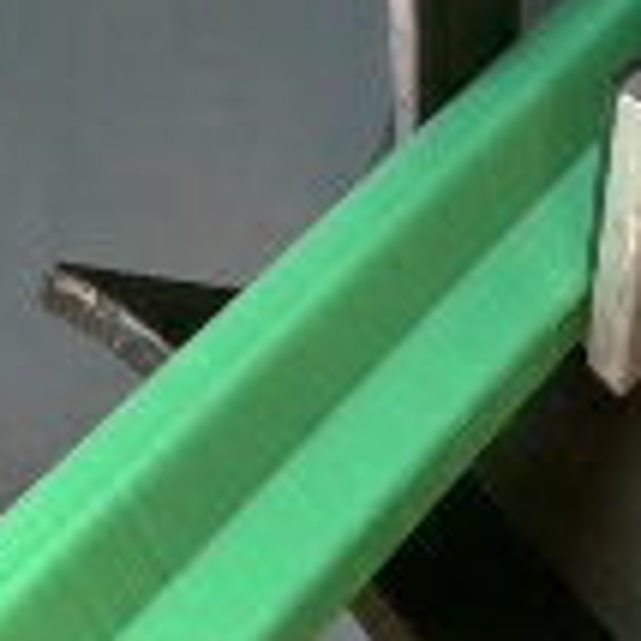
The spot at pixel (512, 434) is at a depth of 7.3 inches.
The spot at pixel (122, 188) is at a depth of 11.0 inches.
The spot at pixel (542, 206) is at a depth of 5.8 inches.
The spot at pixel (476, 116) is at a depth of 5.7 inches.
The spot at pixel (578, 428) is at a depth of 7.0 inches.
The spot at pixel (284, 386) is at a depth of 5.1 inches.
